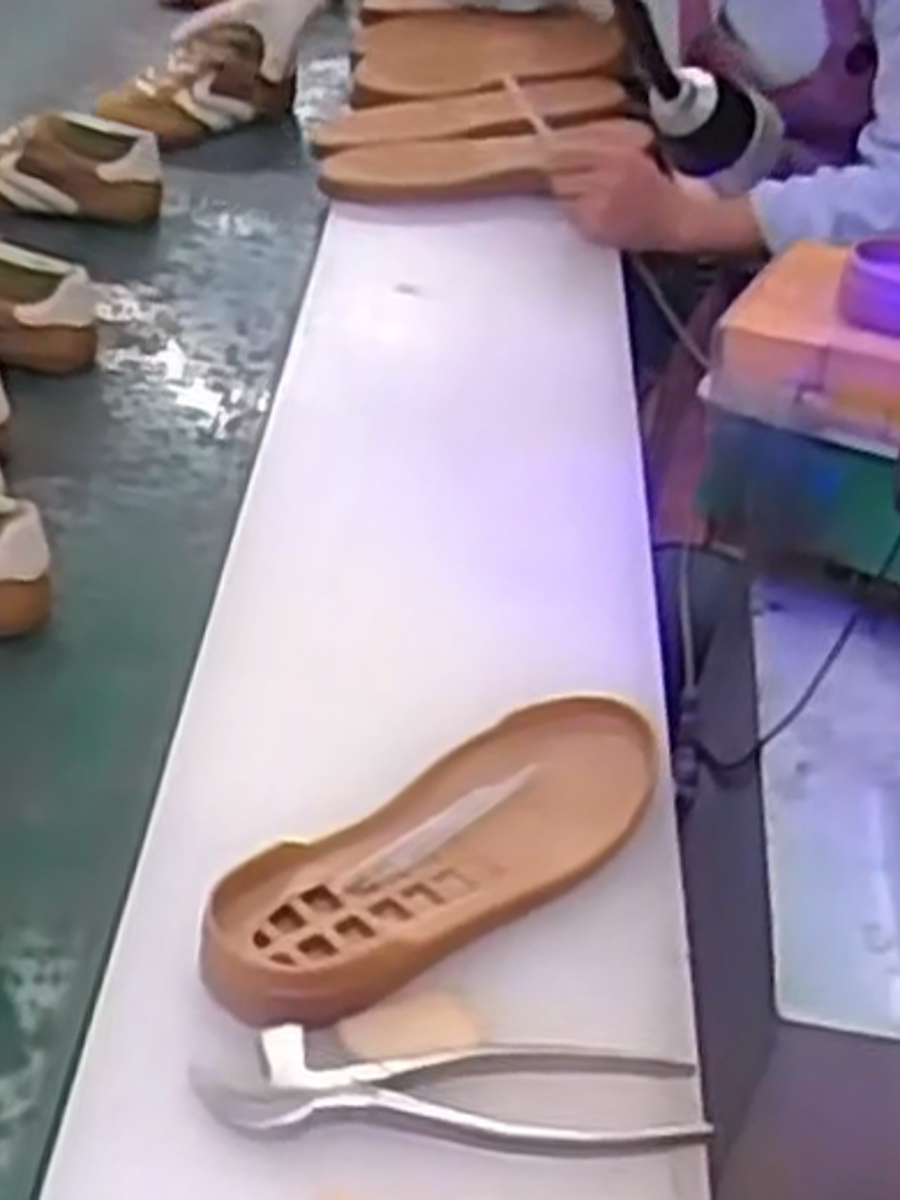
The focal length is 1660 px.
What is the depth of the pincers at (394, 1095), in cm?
64.3
